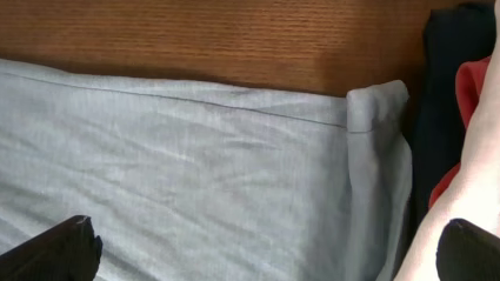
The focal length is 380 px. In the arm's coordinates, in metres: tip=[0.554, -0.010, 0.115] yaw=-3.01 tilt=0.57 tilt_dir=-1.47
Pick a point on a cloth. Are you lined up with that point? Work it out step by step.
Cloth: at (238, 185)
Spot straight below the gripper: (264, 190)
Error right in the image ≈ -0.014 m
Error up in the image ≈ 0.003 m
Image right, in the arm's axes = (cos(yaw), sin(yaw)) = (cos(-3.01), sin(-3.01)) = (-0.991, -0.131)
Image up, in the arm's axes = (-sin(yaw), cos(yaw)) = (0.131, -0.991)
Move = error right × image right + error up × image up = -0.014 × (-0.991, -0.131) + 0.003 × (0.131, -0.991) = (0.014, -0.001) m
Target = tip + move = (0.554, -0.010) + (0.014, -0.001) = (0.568, -0.011) m
Length of the move = √(0.014² + (-0.001)²) = 0.014 m
Lined up (within 0.02 m)? 0.014 < 0.02, so yes
